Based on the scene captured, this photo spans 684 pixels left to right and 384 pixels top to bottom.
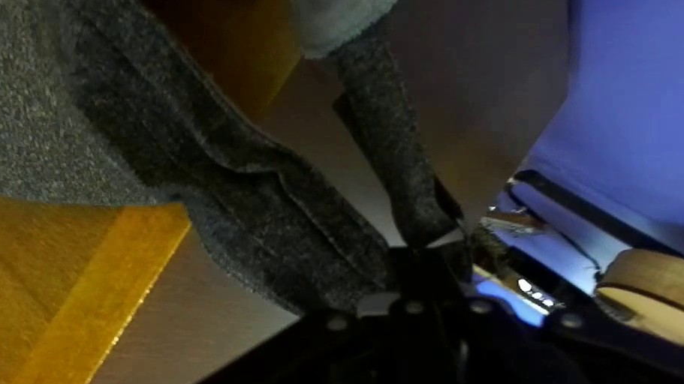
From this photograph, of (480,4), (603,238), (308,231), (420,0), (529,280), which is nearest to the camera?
(308,231)

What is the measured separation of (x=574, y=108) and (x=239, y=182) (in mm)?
499

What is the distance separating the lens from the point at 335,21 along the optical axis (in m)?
0.170

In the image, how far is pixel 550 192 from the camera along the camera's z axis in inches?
30.75

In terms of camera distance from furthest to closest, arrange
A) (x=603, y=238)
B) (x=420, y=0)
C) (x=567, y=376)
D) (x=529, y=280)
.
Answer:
(x=529, y=280), (x=603, y=238), (x=420, y=0), (x=567, y=376)

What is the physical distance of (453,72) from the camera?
12.93 inches

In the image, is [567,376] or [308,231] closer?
[567,376]

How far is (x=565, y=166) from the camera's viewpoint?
0.741m

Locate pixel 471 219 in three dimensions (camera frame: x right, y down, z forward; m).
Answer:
(0.114, 0.025, 0.489)

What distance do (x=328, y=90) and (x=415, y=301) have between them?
4.54 inches

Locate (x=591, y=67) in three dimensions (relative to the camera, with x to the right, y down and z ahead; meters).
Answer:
(0.218, -0.108, 0.502)

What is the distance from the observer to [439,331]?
0.379ft

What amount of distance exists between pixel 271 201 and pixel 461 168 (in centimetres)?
25.6

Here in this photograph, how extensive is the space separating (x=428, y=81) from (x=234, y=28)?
0.433 feet

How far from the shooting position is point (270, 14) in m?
0.209

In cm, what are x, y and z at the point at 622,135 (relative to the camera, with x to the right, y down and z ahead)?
(28.0, -5.6, 57.0)

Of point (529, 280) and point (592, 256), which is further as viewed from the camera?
point (529, 280)

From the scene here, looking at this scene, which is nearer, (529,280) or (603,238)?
(603,238)

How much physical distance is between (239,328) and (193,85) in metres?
0.125

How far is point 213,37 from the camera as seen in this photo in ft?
0.705

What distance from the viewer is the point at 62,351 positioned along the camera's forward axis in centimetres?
20.9

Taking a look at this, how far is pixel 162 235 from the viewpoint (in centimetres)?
20.4

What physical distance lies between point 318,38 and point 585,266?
0.772 meters
